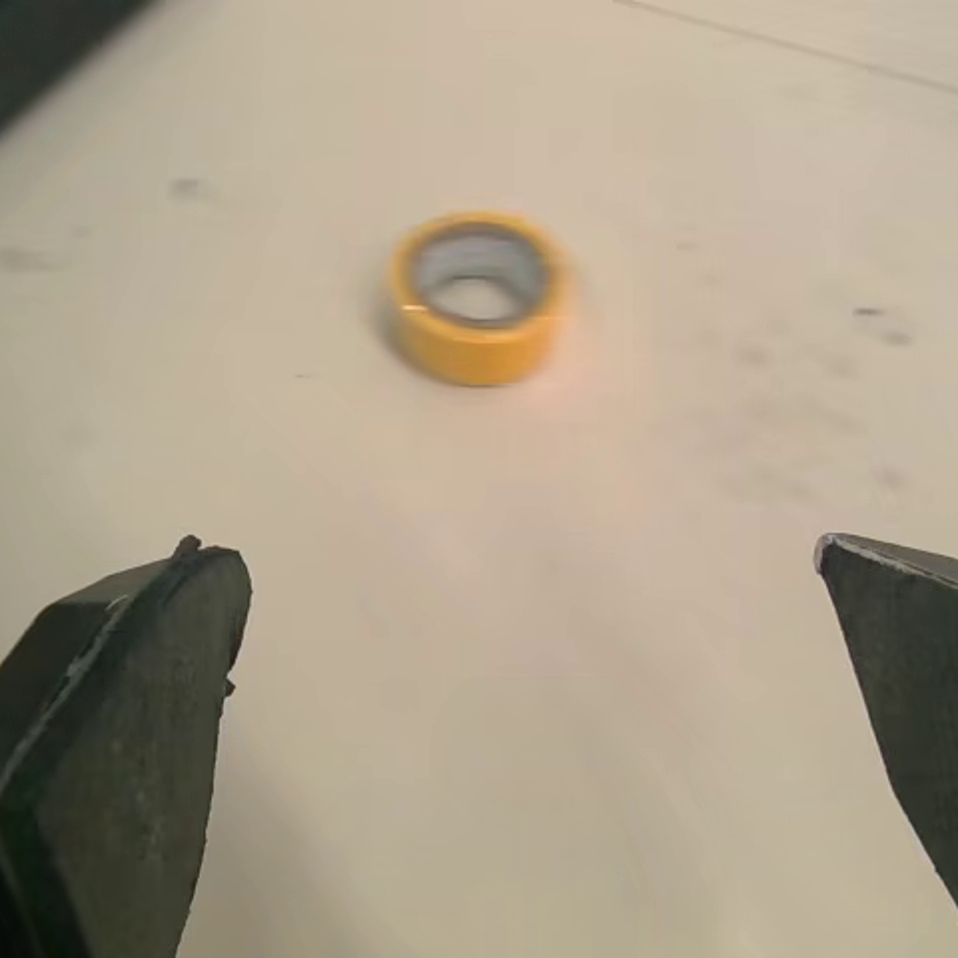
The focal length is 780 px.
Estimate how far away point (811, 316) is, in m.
0.223
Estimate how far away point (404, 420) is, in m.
0.198
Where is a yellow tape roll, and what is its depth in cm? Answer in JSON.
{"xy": [466, 348], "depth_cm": 19.6}
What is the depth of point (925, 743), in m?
0.078
